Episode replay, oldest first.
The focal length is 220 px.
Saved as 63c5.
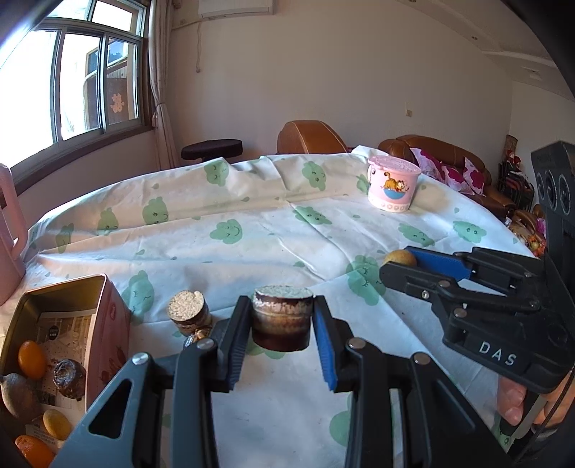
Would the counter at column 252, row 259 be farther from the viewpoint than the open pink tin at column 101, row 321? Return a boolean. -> True
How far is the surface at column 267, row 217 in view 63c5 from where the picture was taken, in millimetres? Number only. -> 322
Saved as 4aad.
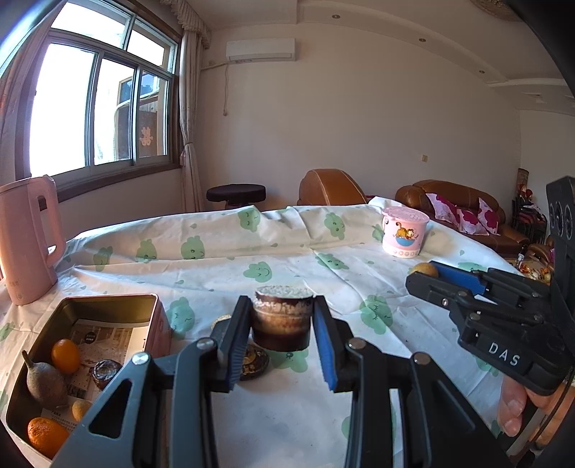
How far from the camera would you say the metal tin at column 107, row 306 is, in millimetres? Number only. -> 190
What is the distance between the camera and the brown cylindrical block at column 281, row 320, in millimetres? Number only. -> 101
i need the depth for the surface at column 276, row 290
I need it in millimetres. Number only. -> 116
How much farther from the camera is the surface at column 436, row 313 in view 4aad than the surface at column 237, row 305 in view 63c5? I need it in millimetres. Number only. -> 129
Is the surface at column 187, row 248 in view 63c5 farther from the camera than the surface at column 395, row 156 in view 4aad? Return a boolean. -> False
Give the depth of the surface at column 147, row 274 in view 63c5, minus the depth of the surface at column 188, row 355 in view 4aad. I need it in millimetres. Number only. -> 140
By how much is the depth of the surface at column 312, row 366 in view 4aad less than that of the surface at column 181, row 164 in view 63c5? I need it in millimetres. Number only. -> 1889
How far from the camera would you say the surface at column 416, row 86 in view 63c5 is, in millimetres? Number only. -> 1774
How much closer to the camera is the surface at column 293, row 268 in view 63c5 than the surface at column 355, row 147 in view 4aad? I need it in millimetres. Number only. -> 2014
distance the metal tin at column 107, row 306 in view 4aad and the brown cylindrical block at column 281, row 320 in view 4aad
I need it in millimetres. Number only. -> 224
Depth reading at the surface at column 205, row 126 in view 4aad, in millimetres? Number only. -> 2179
